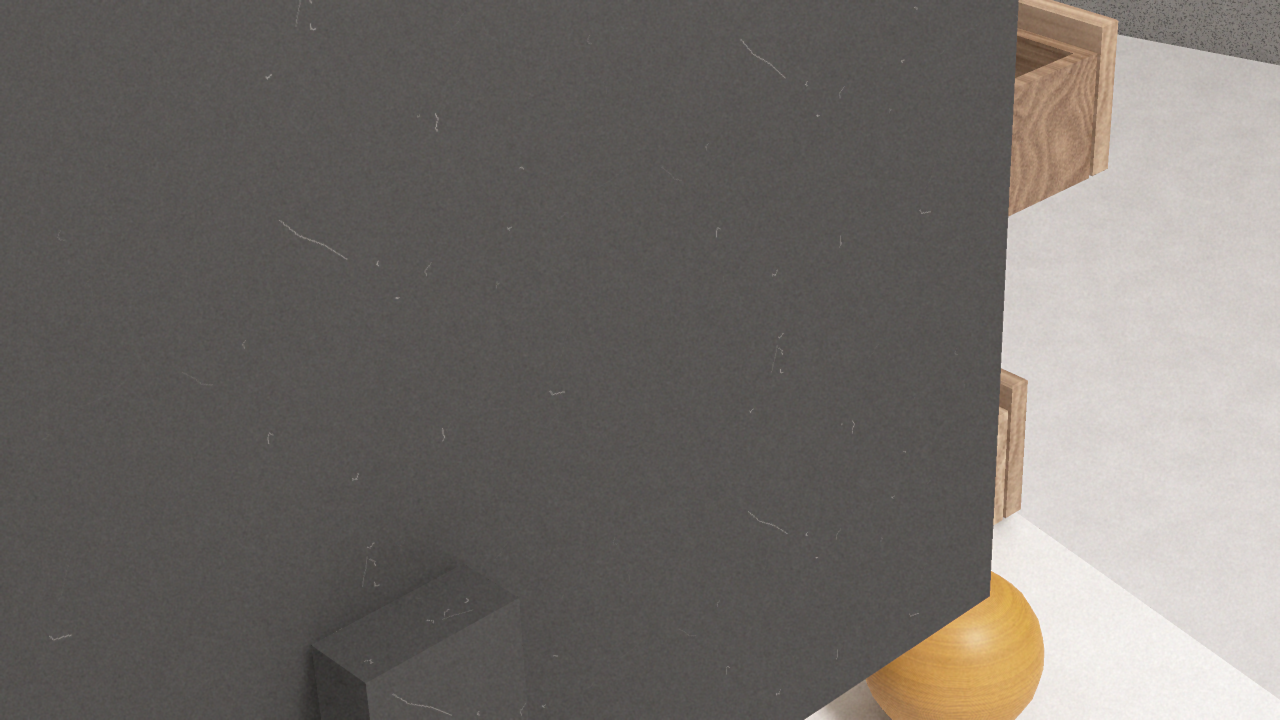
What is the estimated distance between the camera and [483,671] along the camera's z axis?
637 mm

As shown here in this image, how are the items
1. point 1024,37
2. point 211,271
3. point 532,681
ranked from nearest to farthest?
point 211,271 < point 532,681 < point 1024,37

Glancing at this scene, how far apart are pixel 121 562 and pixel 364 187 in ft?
0.376

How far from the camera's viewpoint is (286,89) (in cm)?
55.2

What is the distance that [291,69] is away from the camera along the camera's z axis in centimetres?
55.1

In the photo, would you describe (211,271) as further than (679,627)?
No

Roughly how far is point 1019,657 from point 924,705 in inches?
1.83

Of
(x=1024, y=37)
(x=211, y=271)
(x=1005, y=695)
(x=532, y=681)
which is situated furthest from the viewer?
(x=1024, y=37)

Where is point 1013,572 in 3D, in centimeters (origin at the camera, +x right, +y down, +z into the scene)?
(18.9, 10.7, 112.5)

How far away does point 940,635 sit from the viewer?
970mm

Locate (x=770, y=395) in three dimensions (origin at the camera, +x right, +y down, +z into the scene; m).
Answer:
(0.043, 0.012, 0.731)

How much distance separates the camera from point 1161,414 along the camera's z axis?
2845 millimetres

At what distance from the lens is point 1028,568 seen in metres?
1.127

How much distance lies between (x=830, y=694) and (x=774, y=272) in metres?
0.186

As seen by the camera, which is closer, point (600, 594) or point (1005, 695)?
point (600, 594)

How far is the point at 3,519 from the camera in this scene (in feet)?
1.760

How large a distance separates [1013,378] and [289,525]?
59.4 centimetres

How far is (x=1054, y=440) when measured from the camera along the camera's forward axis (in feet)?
9.184

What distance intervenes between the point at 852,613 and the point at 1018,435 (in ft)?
1.146

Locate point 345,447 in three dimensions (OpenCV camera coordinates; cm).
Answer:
(-8.0, 2.4, 60.7)

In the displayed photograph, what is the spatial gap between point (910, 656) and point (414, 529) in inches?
15.42

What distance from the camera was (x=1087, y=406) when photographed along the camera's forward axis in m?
2.869

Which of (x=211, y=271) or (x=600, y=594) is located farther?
(x=600, y=594)
